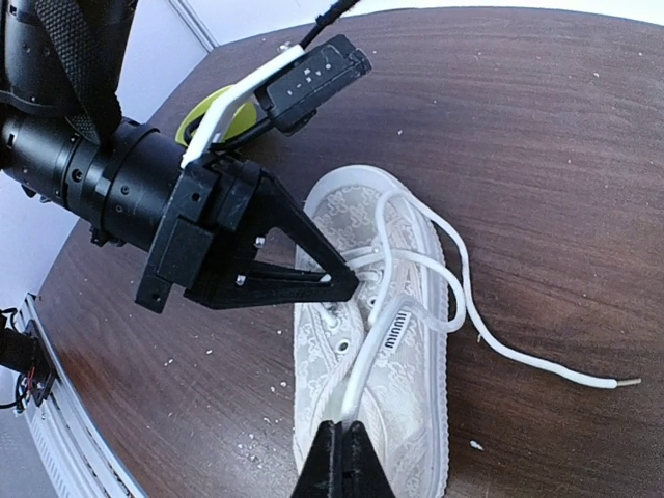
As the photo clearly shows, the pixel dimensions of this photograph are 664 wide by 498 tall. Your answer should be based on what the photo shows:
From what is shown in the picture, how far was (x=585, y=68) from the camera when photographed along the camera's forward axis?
10.74 inches

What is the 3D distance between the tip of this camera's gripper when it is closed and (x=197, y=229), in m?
0.09

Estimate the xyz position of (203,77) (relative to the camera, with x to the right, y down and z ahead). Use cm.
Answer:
(-27.7, -35.3, 63.8)

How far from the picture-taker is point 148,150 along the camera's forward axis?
0.14 m

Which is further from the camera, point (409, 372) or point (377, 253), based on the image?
point (377, 253)

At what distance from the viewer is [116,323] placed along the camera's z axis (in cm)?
35.8

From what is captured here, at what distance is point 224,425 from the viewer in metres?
0.24

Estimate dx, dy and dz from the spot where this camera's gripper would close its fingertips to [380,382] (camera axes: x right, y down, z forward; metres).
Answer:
(0.019, 0.010, 0.066)

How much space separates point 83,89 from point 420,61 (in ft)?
1.22

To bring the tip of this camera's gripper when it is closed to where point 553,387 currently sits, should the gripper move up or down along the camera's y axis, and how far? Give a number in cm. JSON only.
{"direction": "down", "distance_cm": 2.9}

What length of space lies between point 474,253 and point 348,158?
6.23 inches

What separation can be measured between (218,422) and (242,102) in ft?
0.77

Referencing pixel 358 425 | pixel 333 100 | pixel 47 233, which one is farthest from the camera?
pixel 47 233

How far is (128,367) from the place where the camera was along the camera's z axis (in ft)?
1.03

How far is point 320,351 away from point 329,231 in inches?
3.57

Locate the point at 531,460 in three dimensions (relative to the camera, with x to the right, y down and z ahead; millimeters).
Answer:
(112, 123, 156)

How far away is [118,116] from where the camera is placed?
13.3 centimetres

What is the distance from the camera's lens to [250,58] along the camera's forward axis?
22.97 inches

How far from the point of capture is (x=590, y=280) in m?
0.19

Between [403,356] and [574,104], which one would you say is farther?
[574,104]

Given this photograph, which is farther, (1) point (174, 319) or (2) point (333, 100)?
(2) point (333, 100)

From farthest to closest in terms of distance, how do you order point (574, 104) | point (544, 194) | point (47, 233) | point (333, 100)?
point (47, 233)
point (333, 100)
point (574, 104)
point (544, 194)

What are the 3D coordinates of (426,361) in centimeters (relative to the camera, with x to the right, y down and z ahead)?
(4.5, 5.8, 16.8)

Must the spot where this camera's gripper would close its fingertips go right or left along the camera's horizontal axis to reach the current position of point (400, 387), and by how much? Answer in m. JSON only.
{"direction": "right", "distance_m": 0.029}

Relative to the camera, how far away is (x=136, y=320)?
1.131 ft

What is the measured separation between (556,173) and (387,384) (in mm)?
209

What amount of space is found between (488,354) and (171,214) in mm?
191
